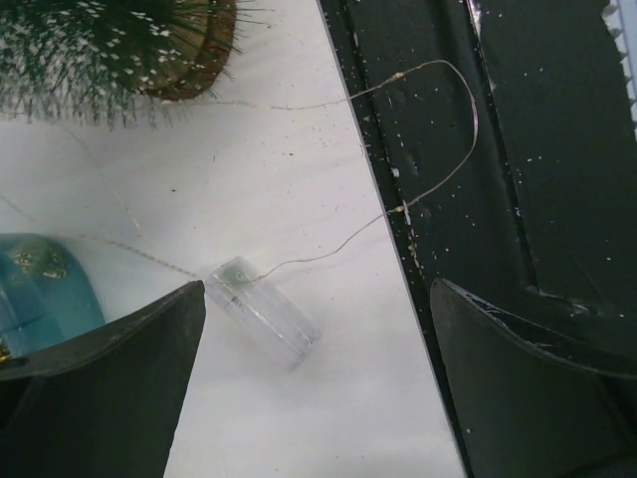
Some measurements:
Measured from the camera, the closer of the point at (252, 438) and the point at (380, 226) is the point at (380, 226).
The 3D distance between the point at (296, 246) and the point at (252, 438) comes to 6 inches.
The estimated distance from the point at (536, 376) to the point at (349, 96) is 7 inches.
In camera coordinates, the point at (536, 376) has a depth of 3 inches.
